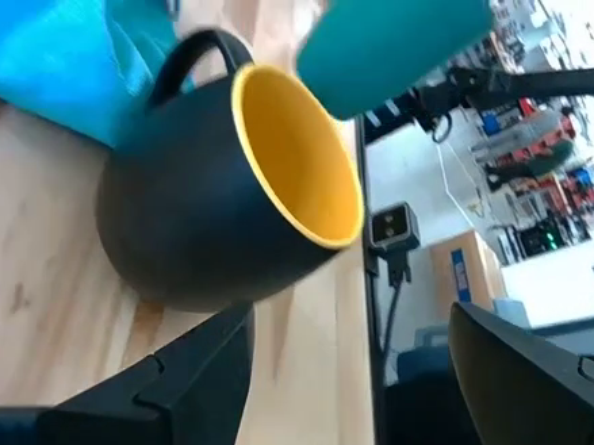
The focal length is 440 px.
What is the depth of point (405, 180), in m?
3.41
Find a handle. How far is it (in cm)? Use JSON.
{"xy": [211, 38], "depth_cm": 21.5}
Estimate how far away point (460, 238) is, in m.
3.30
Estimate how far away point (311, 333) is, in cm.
34.5
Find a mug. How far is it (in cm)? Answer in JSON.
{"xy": [229, 200], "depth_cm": 16.5}
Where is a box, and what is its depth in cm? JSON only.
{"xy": [467, 265], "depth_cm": 311.4}
